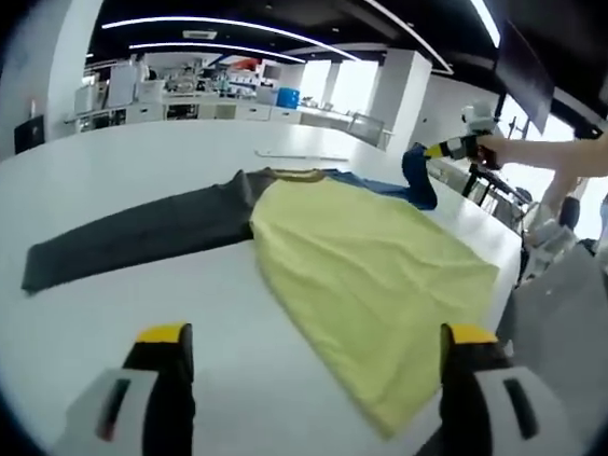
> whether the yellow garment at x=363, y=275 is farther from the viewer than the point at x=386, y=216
no
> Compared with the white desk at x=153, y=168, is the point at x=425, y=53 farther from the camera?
yes
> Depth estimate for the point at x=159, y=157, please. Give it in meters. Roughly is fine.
Around 0.42 meters.
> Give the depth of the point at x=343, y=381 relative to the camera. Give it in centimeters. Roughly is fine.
About 14 centimeters from the camera.
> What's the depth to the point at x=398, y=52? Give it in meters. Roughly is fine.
3.34 meters or so.
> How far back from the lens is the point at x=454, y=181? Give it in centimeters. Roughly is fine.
I'd say 214 centimeters.
